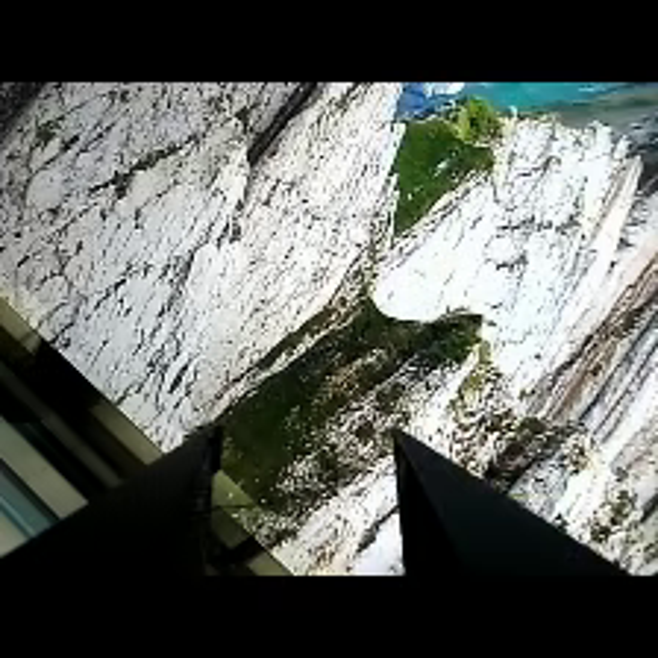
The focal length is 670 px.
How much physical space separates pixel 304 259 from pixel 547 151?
168 millimetres

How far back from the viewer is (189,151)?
491 mm

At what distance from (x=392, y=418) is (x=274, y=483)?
93 millimetres

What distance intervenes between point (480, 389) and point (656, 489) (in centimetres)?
11.4

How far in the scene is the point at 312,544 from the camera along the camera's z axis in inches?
18.05

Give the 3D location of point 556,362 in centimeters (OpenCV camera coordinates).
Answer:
(16.7, -0.1, 41.5)

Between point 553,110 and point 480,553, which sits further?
point 553,110

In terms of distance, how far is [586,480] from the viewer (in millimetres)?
407

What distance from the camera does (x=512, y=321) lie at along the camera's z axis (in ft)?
1.390

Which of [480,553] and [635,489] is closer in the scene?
[480,553]

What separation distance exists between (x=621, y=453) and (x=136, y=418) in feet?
1.061

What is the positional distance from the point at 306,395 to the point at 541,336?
6.12 inches

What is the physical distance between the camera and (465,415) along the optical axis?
43.1 centimetres

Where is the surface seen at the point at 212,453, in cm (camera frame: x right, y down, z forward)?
(-1.7, 2.0, 15.3)

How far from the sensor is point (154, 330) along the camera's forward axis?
0.494m

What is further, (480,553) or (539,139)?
(539,139)

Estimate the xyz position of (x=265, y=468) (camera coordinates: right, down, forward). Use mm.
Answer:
(-14, 72, 468)

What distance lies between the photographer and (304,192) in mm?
465

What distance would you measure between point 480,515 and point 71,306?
1.468ft

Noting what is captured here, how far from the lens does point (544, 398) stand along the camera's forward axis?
1.365 feet

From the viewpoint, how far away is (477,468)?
0.426m
